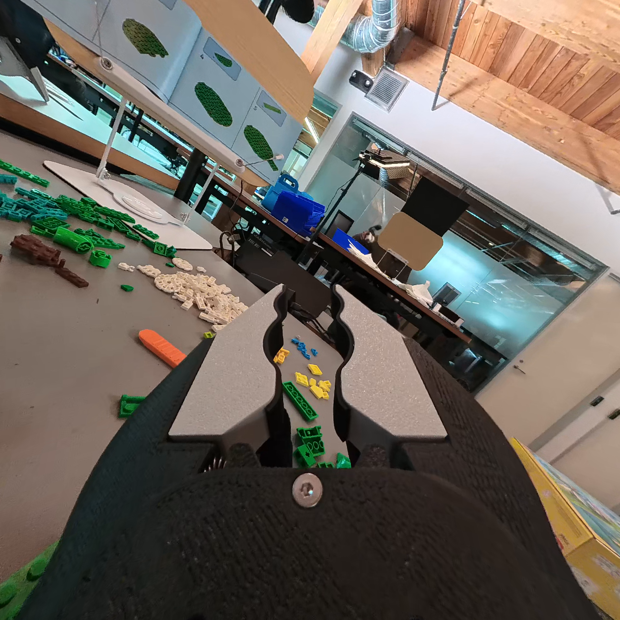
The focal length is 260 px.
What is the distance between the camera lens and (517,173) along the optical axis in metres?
3.17

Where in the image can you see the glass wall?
[503,302]

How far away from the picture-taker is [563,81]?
8.624 feet

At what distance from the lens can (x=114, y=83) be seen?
35.4 centimetres

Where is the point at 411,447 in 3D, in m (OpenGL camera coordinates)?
(0.024, -0.032, -0.061)

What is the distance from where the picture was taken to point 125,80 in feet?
1.12

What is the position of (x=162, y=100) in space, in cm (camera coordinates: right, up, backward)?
(-21.5, 30.5, -38.0)

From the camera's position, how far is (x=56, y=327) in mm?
177

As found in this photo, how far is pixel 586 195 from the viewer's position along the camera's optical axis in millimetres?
3017

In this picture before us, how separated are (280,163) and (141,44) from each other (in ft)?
0.78

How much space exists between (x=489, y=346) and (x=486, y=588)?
14.143 feet

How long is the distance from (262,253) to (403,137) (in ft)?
12.56

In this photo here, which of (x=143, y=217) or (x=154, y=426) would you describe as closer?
(x=154, y=426)

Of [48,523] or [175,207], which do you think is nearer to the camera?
[48,523]

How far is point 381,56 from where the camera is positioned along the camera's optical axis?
3204 millimetres

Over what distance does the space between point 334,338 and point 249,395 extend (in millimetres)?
435

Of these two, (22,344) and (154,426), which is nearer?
(154,426)

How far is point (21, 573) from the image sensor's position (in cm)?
9.0
